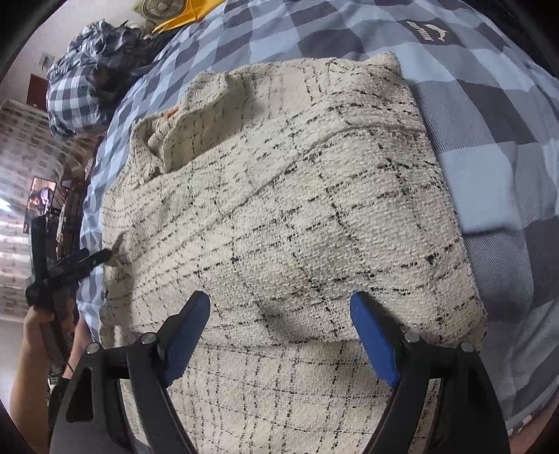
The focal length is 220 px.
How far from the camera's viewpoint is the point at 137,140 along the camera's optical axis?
23.9 centimetres

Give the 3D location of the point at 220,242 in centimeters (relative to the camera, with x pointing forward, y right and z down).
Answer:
(13.5, -3.8, 0.4)

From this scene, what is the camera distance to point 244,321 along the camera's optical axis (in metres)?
0.136

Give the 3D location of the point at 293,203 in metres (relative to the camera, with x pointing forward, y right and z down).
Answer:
(0.110, 0.007, -0.017)

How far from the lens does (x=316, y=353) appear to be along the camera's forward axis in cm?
12.1

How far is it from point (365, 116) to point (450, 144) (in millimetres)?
71

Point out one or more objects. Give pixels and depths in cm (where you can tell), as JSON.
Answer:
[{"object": "garment", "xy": [297, 209], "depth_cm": 10.9}, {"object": "fan", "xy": [162, 7]}]

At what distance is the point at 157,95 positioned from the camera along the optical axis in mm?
323

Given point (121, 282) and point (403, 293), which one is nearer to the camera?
point (403, 293)

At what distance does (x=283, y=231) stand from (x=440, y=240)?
8.1cm

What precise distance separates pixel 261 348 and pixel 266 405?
4.6cm

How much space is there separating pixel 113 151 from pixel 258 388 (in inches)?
23.96

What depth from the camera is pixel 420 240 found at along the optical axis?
0.085m

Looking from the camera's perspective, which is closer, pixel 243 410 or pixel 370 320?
pixel 370 320

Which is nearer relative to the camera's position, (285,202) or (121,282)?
(285,202)

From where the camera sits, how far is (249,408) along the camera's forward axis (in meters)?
0.123

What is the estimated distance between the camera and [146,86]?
37.7 centimetres

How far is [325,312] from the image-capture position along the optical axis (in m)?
0.116
